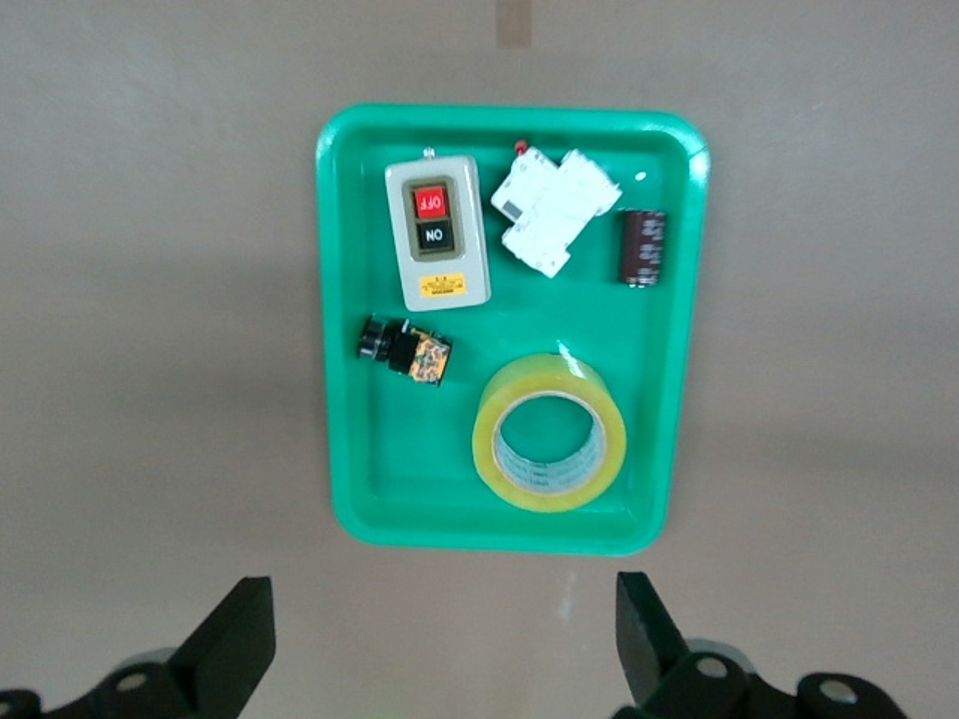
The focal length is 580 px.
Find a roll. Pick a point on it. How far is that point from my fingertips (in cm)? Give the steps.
Where the fingertips would meet: pixel (447, 585), depth ≈ 16.4 cm
Roll: pixel (561, 486), depth ≈ 43.6 cm
Ahead = object depth − fingertip depth = 43.6 − 16.4 = 27.2 cm
Right of the fingertips ≈ 6.8 cm
Down from the fingertips ≈ 2.8 cm
Total distance = √(ahead² + right² + down²) = √(27.2² + 6.8² + 2.8²) = 28.2 cm
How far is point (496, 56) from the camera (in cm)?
38.7
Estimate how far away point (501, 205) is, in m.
0.381
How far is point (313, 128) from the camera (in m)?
0.405
